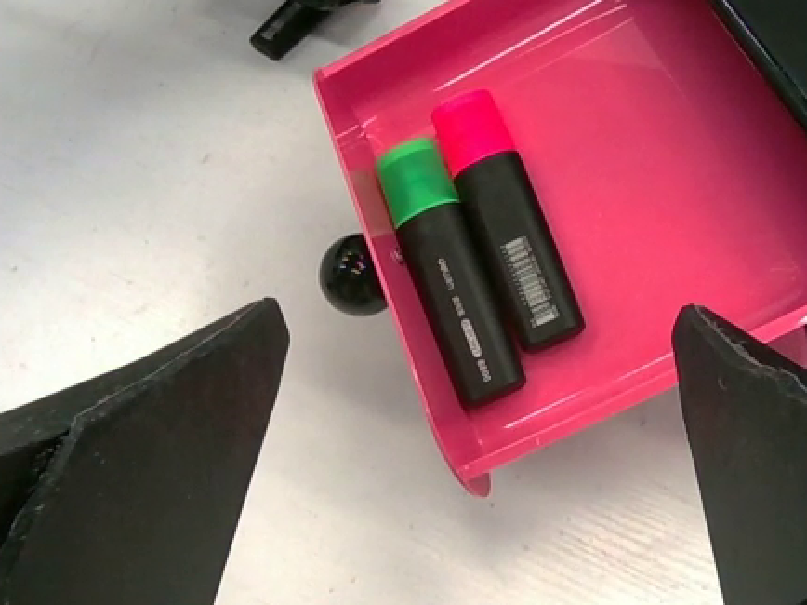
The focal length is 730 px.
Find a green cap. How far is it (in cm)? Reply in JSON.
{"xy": [415, 179], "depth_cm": 28.0}
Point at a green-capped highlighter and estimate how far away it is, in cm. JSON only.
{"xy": [436, 241], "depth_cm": 26.9}
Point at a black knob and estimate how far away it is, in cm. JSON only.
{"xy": [348, 278], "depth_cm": 25.9}
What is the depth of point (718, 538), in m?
0.121
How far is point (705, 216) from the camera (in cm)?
26.0
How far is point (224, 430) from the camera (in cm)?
12.0
